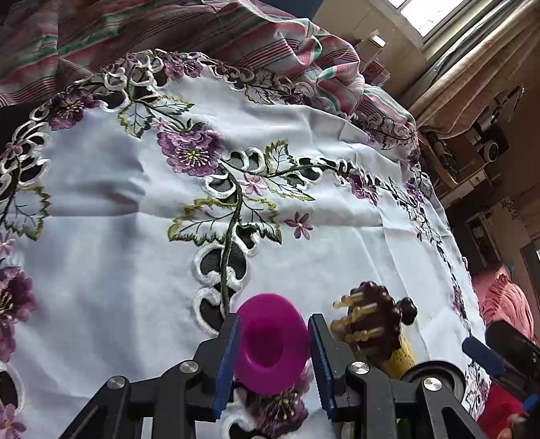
direct distance the magenta cup located at (272,348)–point (315,108) (cm): 37.4
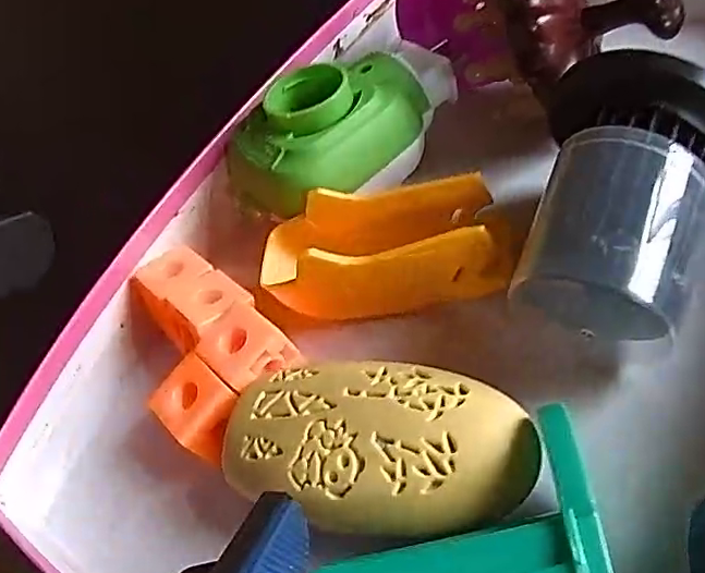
direct distance point (673,454)–point (541,325) (cm): 5.1
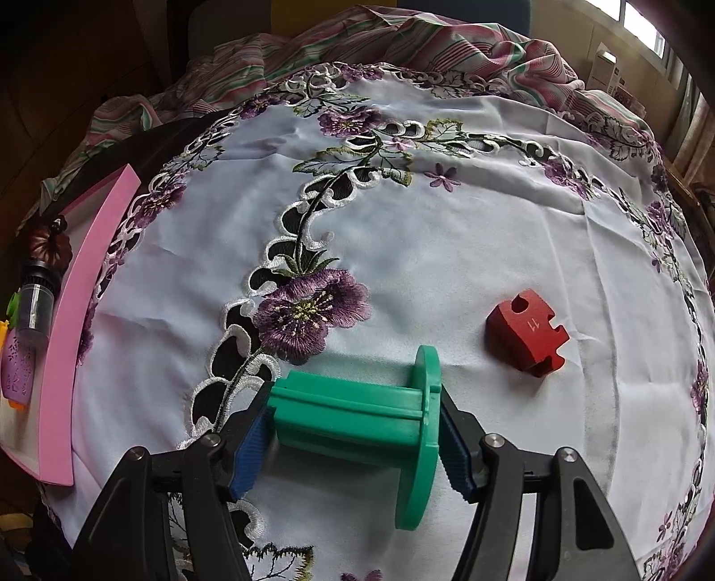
direct distance the red block located at (527,333)–the cloth located at (492,233) (cm): 7.8
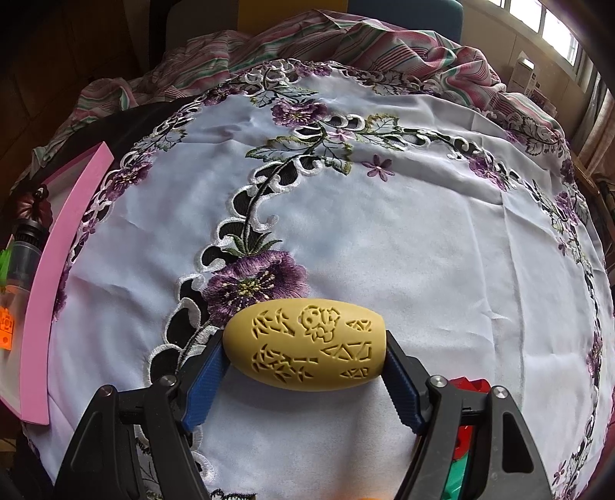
direct distance the embroidered cloth located at (384,231)–the yellow carved barrel located at (308,369) (cm): 10.8
